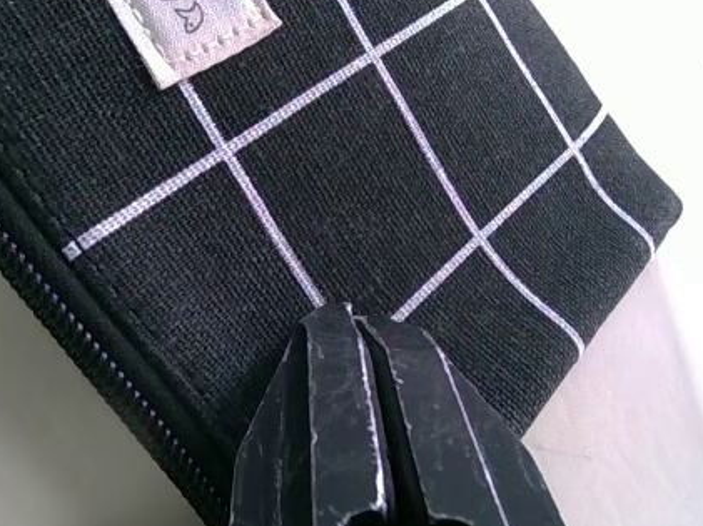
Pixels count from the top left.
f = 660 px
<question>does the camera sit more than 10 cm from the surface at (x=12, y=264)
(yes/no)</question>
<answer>no</answer>
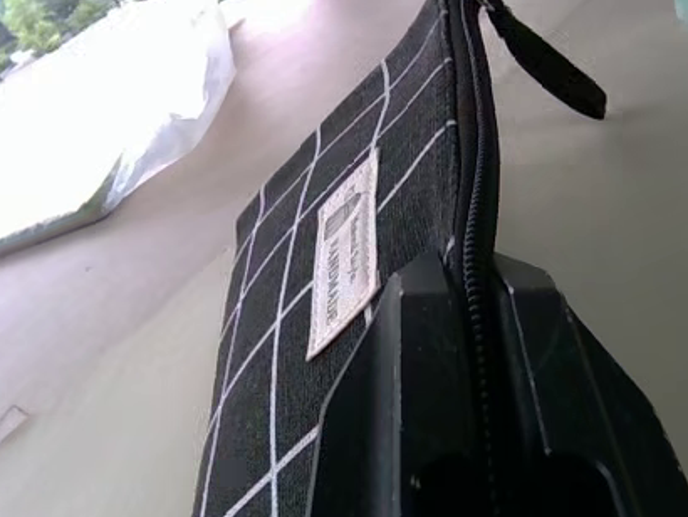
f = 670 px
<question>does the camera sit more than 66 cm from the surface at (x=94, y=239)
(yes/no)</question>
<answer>no</answer>
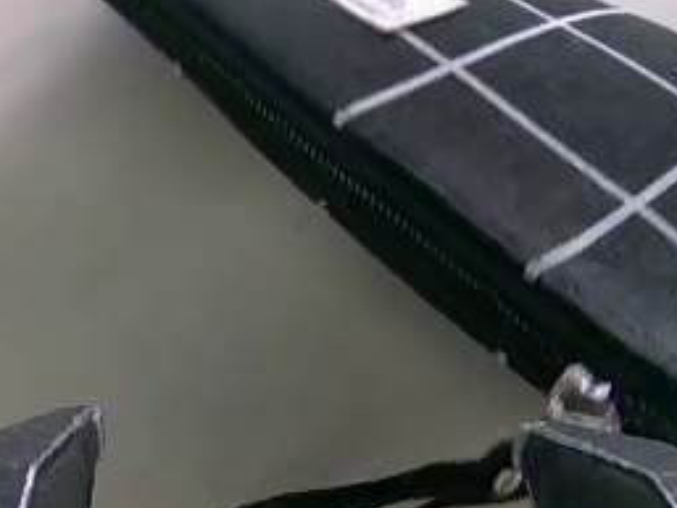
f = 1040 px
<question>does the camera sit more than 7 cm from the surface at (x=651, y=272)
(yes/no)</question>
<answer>yes</answer>
